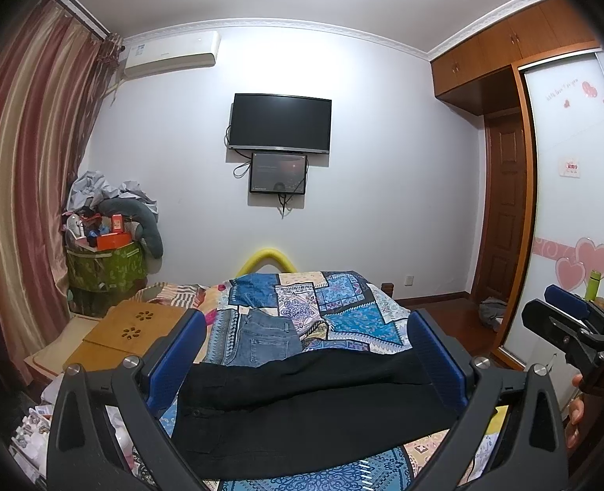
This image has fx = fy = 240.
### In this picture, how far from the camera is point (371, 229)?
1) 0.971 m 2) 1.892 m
2

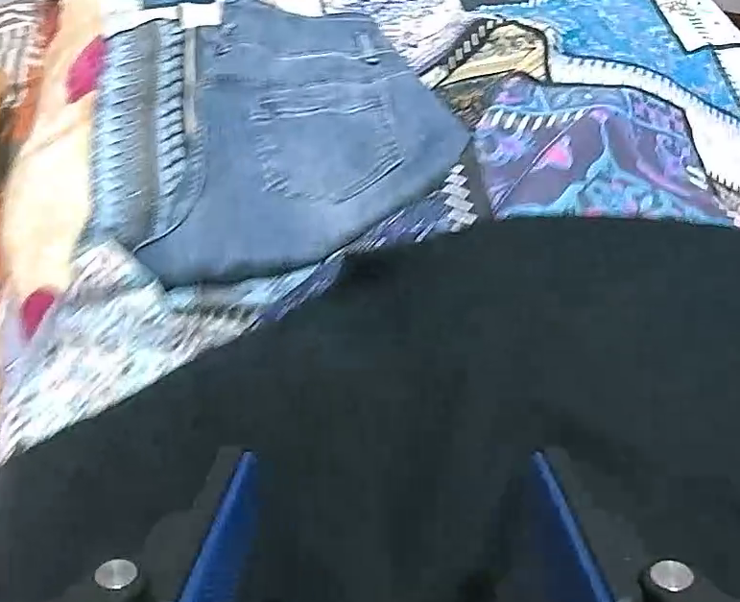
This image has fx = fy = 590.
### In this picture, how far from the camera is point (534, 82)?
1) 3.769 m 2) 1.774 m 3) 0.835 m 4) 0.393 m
4

